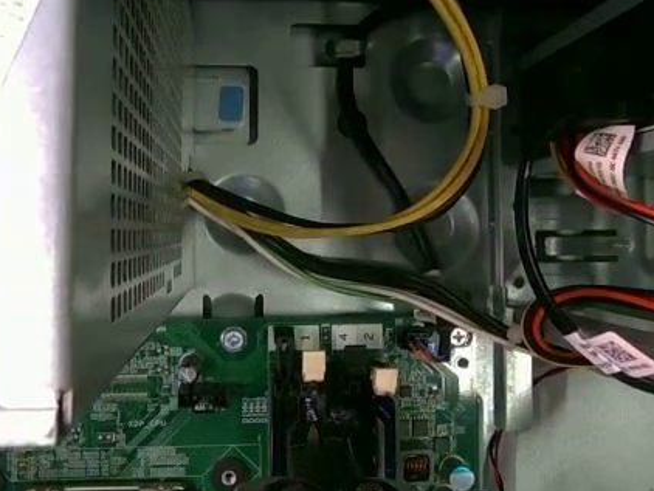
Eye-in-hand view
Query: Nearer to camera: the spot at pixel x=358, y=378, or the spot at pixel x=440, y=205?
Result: The spot at pixel x=440, y=205.
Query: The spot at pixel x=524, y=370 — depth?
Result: 22 cm.
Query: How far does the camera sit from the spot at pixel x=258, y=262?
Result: 21 cm.
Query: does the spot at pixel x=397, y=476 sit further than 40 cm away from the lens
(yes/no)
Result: No.
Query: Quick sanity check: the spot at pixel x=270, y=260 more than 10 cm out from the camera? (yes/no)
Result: Yes.
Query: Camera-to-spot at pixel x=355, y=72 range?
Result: 21 cm.
